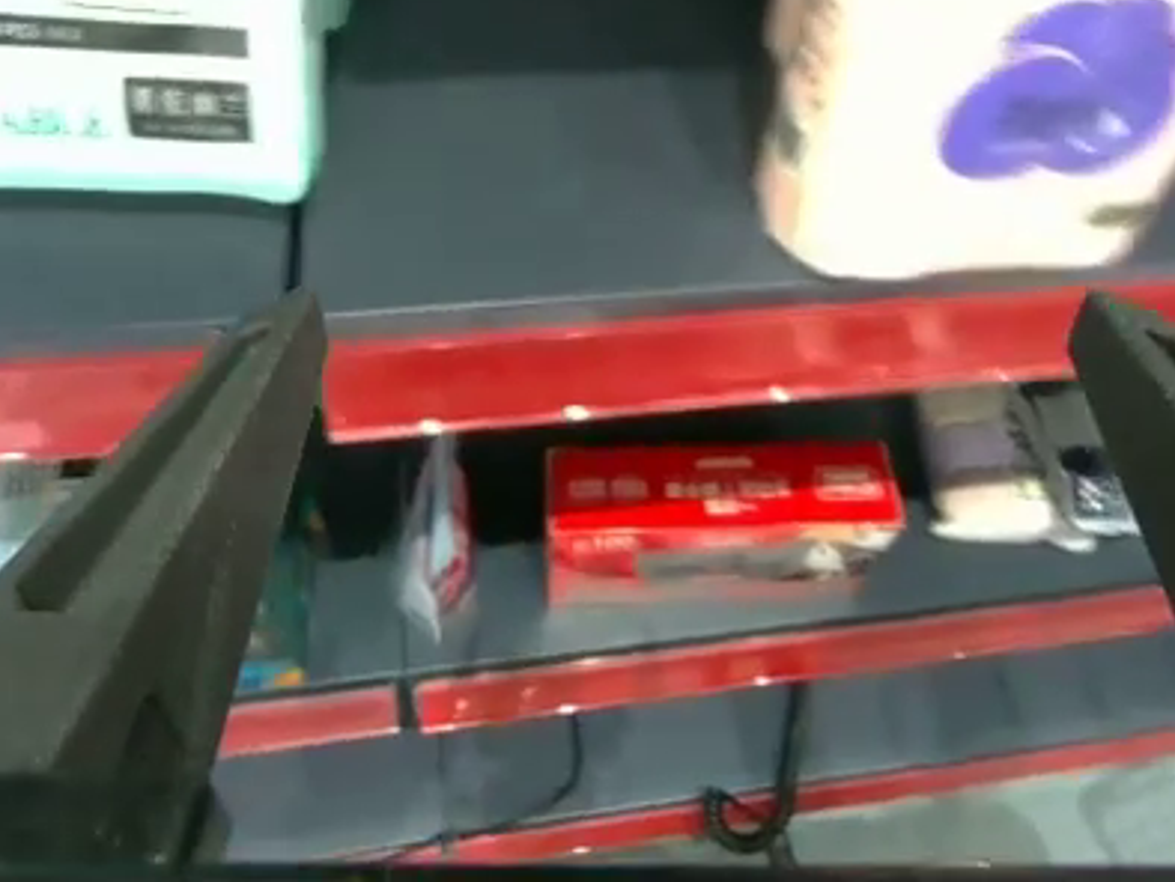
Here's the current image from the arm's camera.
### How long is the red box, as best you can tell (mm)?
236

